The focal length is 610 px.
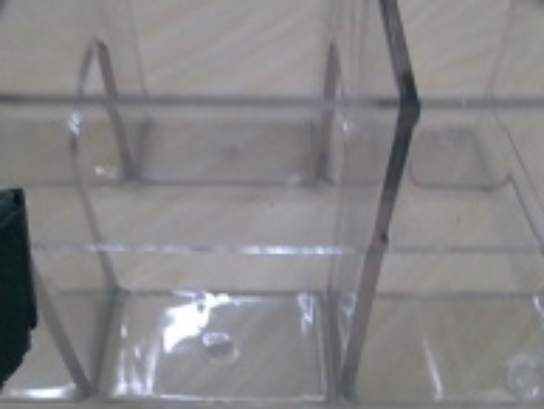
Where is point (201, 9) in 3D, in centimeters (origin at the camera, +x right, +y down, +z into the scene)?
(-4.3, -12.0, 36.8)

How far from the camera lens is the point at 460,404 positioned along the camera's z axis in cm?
19.8

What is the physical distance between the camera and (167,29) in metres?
0.35

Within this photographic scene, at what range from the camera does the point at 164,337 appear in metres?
0.21

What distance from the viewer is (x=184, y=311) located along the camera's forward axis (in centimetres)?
22.0

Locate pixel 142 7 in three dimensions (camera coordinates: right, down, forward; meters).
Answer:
(-0.081, -0.123, 0.371)

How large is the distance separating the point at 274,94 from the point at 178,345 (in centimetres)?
14.8

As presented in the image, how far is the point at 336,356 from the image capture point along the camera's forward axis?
0.21 meters

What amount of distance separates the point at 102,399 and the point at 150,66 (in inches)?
7.44

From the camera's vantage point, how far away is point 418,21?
0.36 metres

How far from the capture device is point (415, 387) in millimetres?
201

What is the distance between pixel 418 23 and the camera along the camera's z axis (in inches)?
14.16

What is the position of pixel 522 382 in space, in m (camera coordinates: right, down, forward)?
(0.081, 0.058, 0.203)

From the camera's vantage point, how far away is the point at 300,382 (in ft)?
0.66

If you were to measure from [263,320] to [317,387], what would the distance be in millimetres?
31

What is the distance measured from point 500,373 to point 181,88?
199 mm

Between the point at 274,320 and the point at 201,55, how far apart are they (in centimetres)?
17.4
